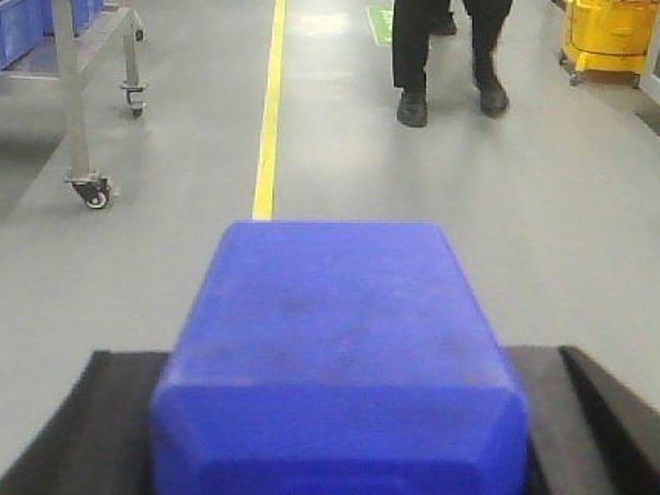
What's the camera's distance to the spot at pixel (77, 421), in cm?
9.1

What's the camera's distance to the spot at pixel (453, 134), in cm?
259.6

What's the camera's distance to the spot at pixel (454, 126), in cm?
264.7

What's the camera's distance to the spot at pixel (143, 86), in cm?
257.0

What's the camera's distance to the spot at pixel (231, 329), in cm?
9.4

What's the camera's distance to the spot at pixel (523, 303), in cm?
179.7

